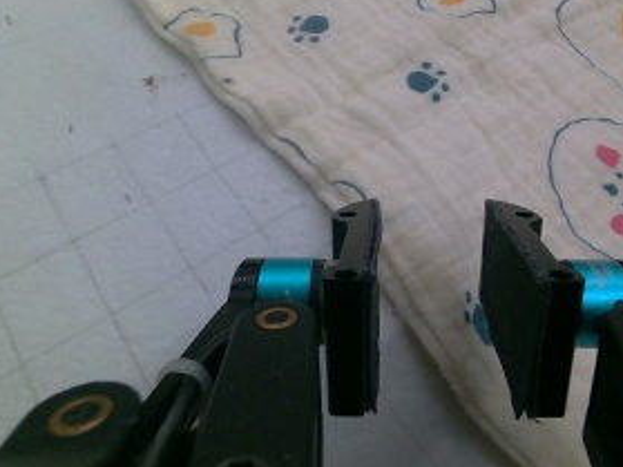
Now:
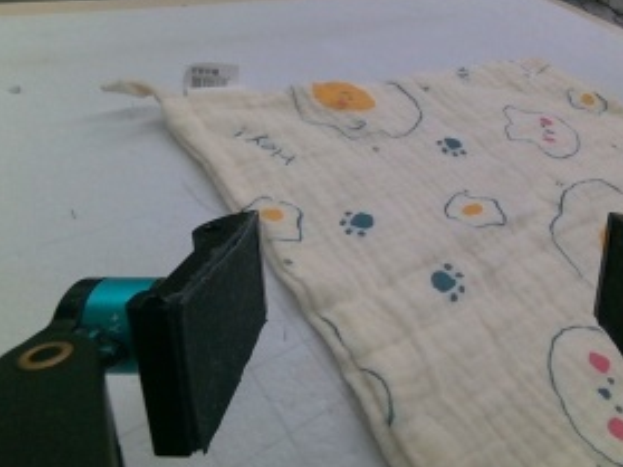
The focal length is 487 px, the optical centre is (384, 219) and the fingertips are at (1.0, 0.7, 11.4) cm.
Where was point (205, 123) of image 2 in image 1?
out of view
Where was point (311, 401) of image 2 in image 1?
[283, 196]
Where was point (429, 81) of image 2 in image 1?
out of view
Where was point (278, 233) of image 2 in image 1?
[211, 50]
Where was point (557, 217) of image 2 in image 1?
[564, 2]
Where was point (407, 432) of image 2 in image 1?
[391, 234]
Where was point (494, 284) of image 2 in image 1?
[485, 80]
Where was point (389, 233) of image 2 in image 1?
[350, 35]
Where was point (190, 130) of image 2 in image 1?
out of view
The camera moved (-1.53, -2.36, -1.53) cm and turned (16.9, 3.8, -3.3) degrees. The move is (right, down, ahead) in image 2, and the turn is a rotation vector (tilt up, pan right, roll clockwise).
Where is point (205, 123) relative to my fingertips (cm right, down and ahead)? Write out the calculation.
In image 1: out of view, so can't triangulate
Depth by eye ≈ 24.4 cm
Right of the camera = (x − centre x) × depth / focal length = (205 − 384) × 24.4 / 487 = -9.0 cm
Down from the camera = (y − centre y) × depth / focal length = (123 − 219) × 24.4 / 487 = -4.8 cm
From the fingertips = (right, down, depth) − fingertips = (-9.0, -4.8, 24.4) − (1.0, 0.7, 11.4) = (-10.0, -5.5, 13.0) cm
Would closing now pinch that exact spot? no
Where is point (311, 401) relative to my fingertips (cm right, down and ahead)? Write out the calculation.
In image 1: (283, 196)
Lens distortion: small
Without the rotation = (283, 196) rotated by (-16.9, -3.8, 3.3) degrees = (242, 336)
Shift in x = 242 − 311 = -69 px
Pixels from centre = 242 − 384 = -142 px
Depth = (focal length × move right − pixels from centre × move ahead) / shift = (487 × (-1.53) − (-142) × (-1.53)) / (-69) = (-745.11 − 217.26) / (-69) = -962.37 / (-69) = 13.9 cm
Right of the camera = (x − centre x) × depth / focal length = (311 − 384) × 13.9 / 487 = -2.1 cm
Down from the camera = (y − centre y) × depth / focal length = (401 − 219) × 13.9 / 487 = 5.2 cm
From the fingertips = (right, down, depth) − fingertips = (-2.1, 5.2, 13.9) − (1.0, 0.7, 11.4) = (-3.1, 4.5, 2.5) cm
Would closing now pinch that exact spot? no
